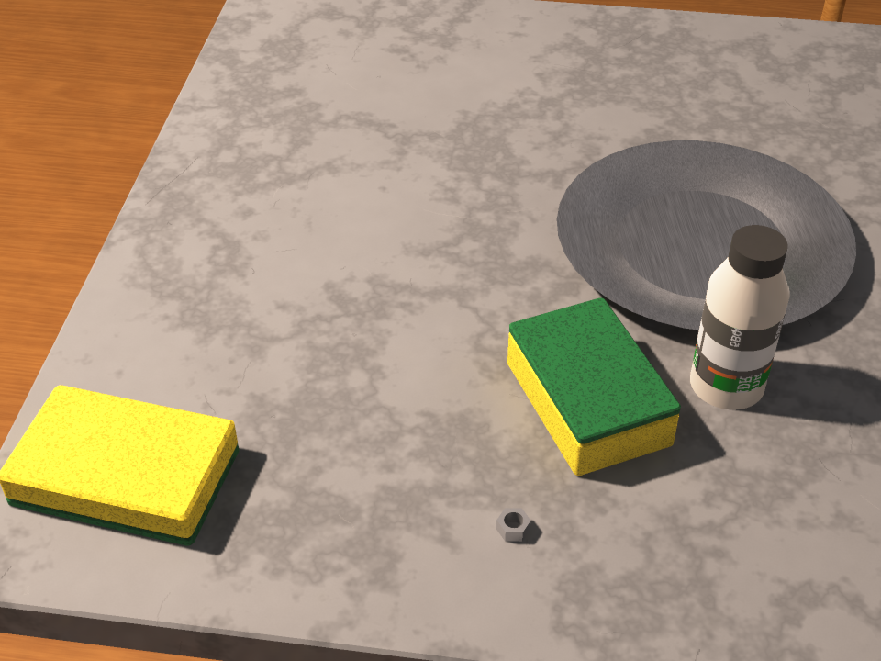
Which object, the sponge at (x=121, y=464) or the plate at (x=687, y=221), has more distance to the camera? The plate
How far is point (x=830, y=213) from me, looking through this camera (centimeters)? 85.5 cm
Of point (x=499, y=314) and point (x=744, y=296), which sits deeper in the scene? Point (x=499, y=314)
